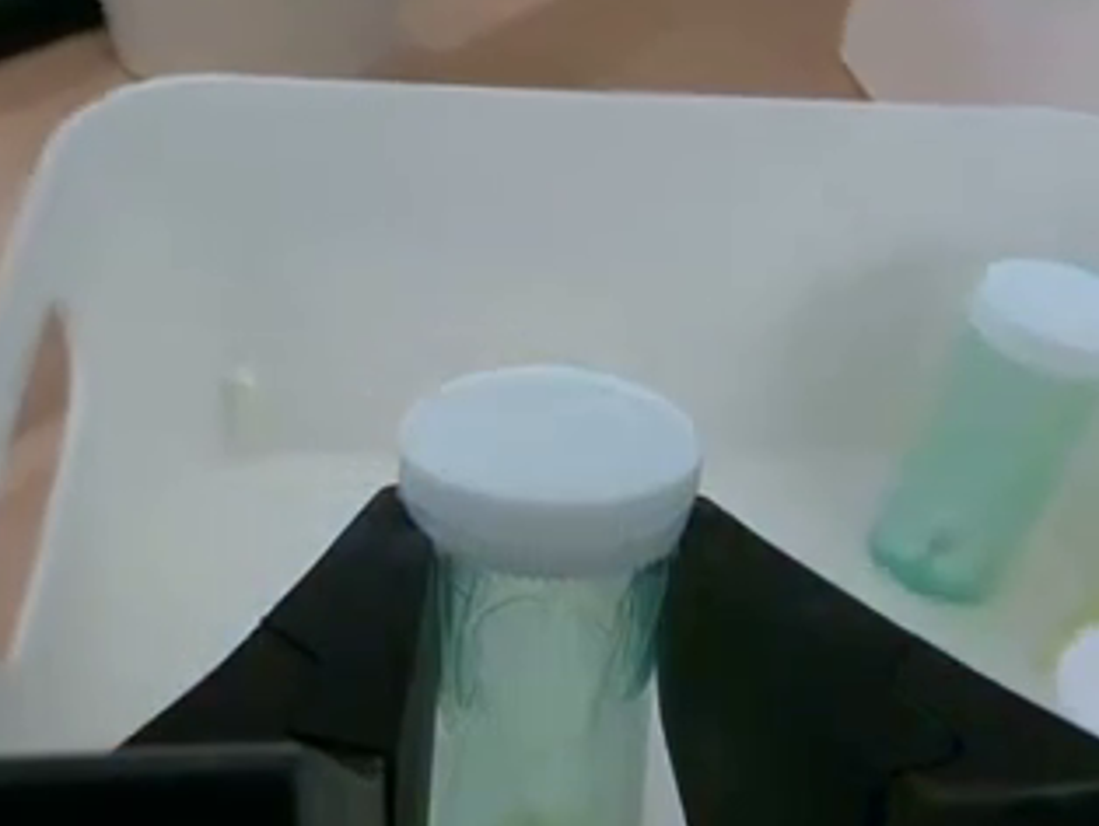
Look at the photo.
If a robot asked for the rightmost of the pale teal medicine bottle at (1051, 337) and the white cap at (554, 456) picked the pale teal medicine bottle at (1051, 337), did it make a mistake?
no
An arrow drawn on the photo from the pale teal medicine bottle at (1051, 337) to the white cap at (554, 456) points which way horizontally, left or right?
left
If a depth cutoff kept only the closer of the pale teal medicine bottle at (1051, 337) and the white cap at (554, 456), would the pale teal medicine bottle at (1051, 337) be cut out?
yes
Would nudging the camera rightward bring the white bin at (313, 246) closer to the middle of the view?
no
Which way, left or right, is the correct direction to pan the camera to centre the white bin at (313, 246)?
left
